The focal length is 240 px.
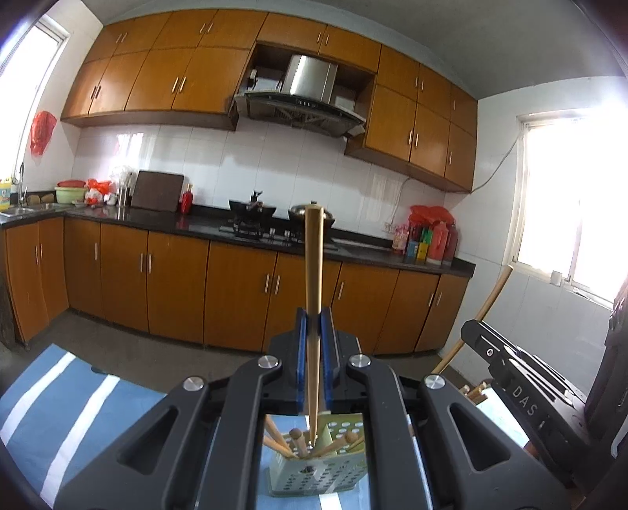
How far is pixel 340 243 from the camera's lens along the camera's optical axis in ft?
5.923

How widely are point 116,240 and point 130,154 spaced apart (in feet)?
2.981

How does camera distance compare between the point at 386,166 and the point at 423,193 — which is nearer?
the point at 386,166

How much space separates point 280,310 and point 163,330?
2.574ft

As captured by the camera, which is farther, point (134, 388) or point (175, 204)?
point (175, 204)

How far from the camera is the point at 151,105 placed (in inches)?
43.30

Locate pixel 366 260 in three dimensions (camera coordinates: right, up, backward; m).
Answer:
(0.321, -0.027, -1.445)

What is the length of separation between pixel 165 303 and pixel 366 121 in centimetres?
177.5

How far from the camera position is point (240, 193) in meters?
1.734

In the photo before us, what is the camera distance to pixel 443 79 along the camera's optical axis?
1.467 m

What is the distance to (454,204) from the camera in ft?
6.497

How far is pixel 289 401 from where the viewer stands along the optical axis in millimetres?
63

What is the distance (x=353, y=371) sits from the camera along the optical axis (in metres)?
0.073

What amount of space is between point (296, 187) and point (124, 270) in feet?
4.509

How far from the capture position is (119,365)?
3.032ft

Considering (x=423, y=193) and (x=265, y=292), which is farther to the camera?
(x=423, y=193)

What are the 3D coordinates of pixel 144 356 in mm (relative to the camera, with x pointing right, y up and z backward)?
(-1008, -601, -1091)
